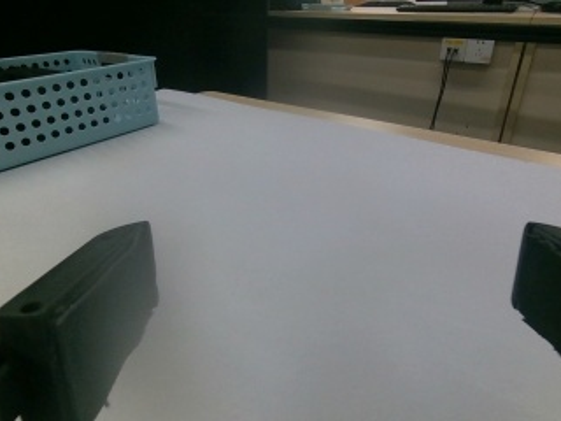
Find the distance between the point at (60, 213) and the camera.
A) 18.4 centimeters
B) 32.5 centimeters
B
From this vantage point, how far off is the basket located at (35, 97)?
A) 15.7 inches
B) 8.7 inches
A
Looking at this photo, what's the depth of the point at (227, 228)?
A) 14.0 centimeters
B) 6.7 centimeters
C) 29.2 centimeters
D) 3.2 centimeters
C
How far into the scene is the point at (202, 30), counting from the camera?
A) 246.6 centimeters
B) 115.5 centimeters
B
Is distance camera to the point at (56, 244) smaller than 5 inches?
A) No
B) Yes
A
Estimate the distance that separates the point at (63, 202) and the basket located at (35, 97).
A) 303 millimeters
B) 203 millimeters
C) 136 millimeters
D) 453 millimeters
C
